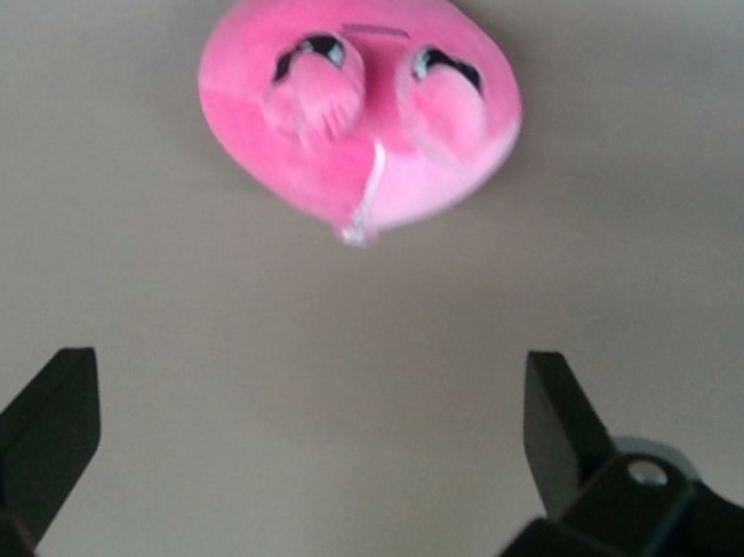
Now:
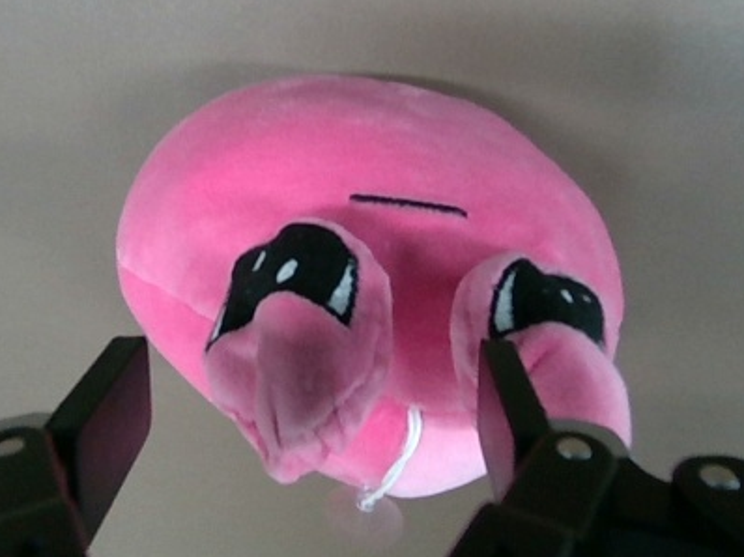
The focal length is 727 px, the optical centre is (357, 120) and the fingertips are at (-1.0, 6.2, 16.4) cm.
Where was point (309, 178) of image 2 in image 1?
[317, 17]
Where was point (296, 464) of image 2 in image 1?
[313, 136]
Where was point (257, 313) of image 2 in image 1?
[291, 66]
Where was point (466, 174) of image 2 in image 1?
[411, 16]
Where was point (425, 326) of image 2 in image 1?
[383, 96]
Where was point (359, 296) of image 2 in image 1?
[346, 60]
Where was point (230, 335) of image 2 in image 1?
[276, 88]
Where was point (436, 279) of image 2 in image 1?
[389, 68]
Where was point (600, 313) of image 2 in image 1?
[478, 77]
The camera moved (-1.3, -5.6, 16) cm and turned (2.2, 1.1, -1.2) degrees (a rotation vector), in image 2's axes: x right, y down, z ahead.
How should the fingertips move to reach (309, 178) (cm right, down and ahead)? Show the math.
Match in image 1: (317, 17)
Lens distortion: small
Corrected for the turn = (317, 17) rotated by (-2.2, -1.1, 1.2) degrees = (305, 44)
Shift in y = 44 - 178 = -134 px
Pixels from centre = 44 - 120 = -76 px
Depth = (focal length * move down - pixels from centre * move ahead) / shift = (727 * (-5.6) - (-76) * 16) / (-134) = (-4071.2 - (-1216)) / (-134) = -2855.2 / (-134) = 21.3 cm
Right of the camera = (x - centre x) * depth / focal length = (309 - 357) * 21.3 / 727 = -1.4 cm
Down from the camera = (y - centre y) * depth / focal length = (178 - 120) * 21.3 / 727 = 1.7 cm
From the fingertips = (right, down, depth) - fingertips = (-1.4, 1.7, 21.3) - (-1.0, 6.2, 16.4) = (-0.4, -4.5, 4.9) cm
Between the fingers? no
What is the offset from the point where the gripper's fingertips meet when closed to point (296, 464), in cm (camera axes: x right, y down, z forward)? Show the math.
Match in image 1: (313, 136)
Lens distortion: small
Corrected for the turn = (313, 136) rotated by (-2.2, -1.1, 1.2) degrees = (298, 163)
Shift in y = 163 - 464 = -301 px
Pixels from centre = 163 - 120 = 43 px
Depth = (focal length * move down - pixels from centre * move ahead) / shift = (727 * (-5.6) - 43 * 16) / (-301) = (-4071.2 - 688) / (-301) = -4759.2 / (-301) = 15.8 cm
Right of the camera = (x - centre x) * depth / focal length = (296 - 357) * 15.8 / 727 = -1.3 cm
Down from the camera = (y - centre y) * depth / focal length = (464 - 120) * 15.8 / 727 = 7.5 cm
From the fingertips = (right, down, depth) - fingertips = (-1.3, 7.5, 15.8) - (-1.0, 6.2, 16.4) = (-0.3, 1.3, -0.6) cm
Between the fingers? maybe
